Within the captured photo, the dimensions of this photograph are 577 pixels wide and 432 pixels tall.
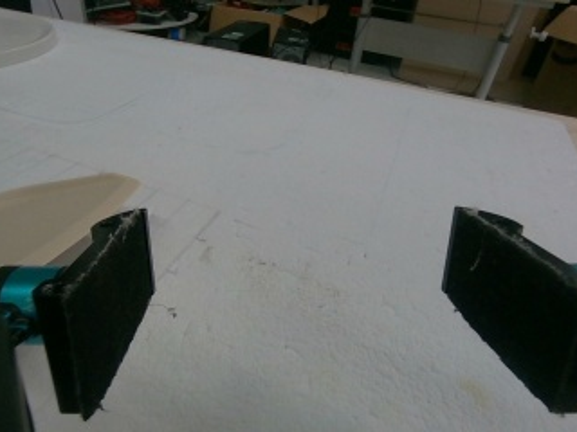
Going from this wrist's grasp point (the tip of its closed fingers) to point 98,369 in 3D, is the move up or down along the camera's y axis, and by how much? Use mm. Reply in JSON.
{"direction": "down", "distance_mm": 22}

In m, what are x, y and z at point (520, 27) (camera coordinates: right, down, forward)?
(1.164, -0.952, 2.059)

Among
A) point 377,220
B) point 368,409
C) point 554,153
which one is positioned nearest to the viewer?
point 368,409

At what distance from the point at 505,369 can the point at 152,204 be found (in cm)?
17.2

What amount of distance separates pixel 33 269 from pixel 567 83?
226.1 centimetres

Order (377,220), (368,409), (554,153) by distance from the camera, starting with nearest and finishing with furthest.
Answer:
1. (368,409)
2. (377,220)
3. (554,153)

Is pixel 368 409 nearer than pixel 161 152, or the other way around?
pixel 368 409

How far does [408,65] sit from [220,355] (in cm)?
243.1

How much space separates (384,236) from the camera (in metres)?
0.203

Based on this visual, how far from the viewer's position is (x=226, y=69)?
0.390m

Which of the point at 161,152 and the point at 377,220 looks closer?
the point at 377,220

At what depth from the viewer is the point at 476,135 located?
1.035 ft

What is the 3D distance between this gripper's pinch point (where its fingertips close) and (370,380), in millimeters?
64

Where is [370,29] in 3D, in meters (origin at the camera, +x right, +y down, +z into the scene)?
(0.395, -0.910, 1.935)

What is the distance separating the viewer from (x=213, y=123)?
11.28 inches

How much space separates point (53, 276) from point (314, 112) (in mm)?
277

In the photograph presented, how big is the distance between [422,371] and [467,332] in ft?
0.098

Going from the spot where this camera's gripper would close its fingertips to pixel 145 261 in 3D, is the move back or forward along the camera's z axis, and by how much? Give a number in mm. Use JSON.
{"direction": "back", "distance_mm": 21}

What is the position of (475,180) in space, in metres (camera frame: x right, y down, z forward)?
(0.117, -0.022, 0.257)

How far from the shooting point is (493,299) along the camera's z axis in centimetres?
8.5

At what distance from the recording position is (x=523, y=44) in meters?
2.106

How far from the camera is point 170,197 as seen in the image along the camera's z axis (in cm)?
21.0

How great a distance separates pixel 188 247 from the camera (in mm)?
180

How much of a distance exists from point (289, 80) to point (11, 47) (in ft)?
0.878

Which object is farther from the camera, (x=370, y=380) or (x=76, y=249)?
(x=76, y=249)

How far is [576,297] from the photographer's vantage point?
65mm

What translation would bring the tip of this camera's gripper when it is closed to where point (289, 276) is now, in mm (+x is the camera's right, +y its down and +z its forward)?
(0, 20, 61)
